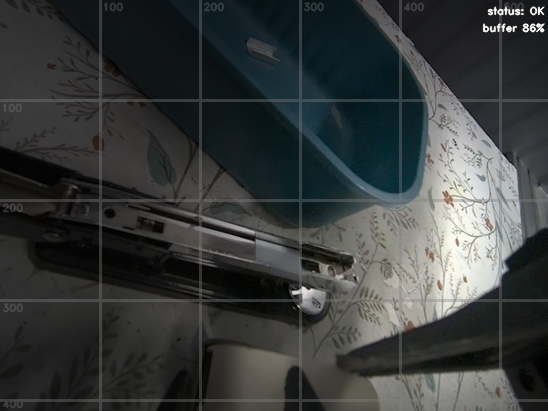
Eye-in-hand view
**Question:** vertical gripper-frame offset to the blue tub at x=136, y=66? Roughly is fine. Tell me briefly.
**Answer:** Target offset 72 mm up.

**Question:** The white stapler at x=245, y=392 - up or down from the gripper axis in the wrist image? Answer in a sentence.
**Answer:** The gripper should go down.

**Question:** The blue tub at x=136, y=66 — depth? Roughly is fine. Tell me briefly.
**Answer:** About 166 mm.

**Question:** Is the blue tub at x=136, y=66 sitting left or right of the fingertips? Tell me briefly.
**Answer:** Left, as far as I can tell.

